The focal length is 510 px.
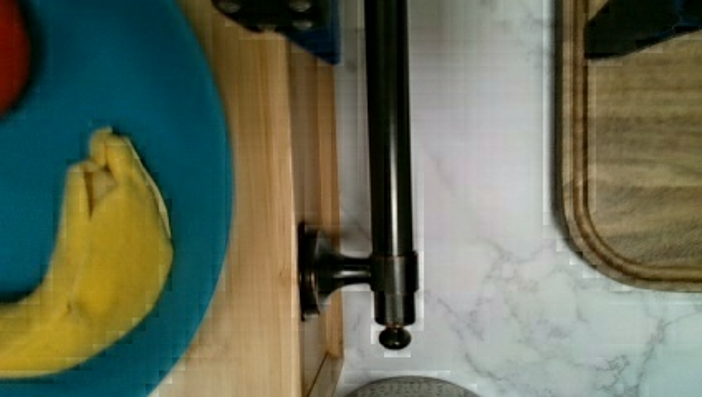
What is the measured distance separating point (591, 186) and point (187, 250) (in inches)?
9.23

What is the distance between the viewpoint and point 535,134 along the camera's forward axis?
1.060ft

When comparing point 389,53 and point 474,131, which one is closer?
point 389,53

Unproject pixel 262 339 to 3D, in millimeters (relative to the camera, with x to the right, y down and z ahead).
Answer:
(-41, 62, 217)

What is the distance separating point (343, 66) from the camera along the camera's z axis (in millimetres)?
335

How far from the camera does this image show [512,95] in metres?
0.323

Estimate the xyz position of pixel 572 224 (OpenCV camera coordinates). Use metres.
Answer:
(0.128, 0.019, 0.309)

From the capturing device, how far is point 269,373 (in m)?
0.217

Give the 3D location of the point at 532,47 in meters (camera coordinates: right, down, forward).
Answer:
(0.108, -0.091, 0.319)

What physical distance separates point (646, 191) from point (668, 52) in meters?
0.082

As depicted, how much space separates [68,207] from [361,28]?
0.692ft

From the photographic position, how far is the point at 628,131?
11.98 inches

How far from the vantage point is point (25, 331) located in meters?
0.184

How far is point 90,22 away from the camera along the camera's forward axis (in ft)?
0.666

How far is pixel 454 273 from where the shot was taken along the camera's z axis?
0.338 metres

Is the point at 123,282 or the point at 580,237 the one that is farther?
the point at 580,237

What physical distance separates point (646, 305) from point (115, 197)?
1.024 feet

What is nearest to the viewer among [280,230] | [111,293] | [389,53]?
[111,293]

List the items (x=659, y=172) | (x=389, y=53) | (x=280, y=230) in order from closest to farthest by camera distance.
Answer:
1. (x=280, y=230)
2. (x=389, y=53)
3. (x=659, y=172)

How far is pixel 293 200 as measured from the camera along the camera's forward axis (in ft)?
0.701

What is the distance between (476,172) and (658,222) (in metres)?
0.110

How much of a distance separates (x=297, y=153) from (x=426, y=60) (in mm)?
125

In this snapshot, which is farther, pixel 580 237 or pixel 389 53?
pixel 580 237
